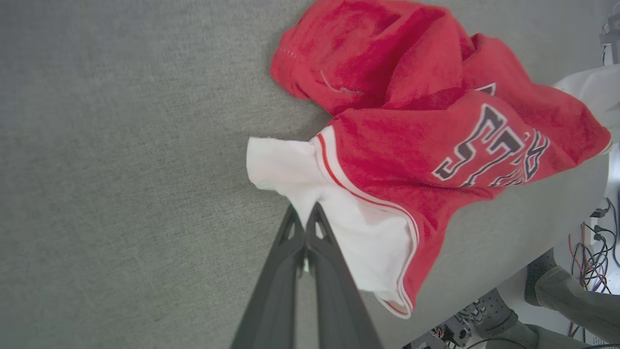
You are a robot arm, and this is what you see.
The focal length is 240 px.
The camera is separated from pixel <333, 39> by 17.1 centimetres.
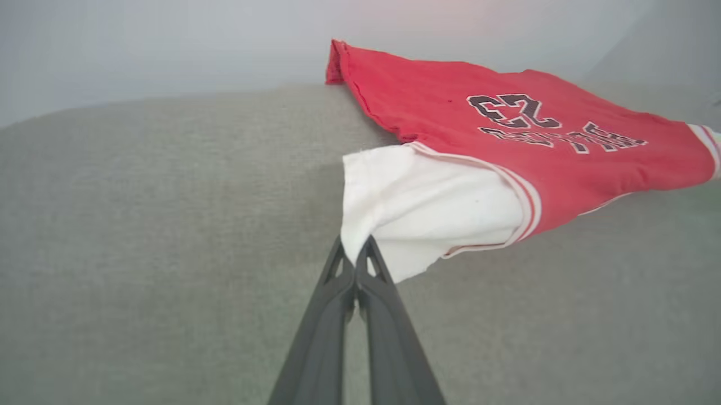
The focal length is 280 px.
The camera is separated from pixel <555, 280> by 21.6 centimetres.
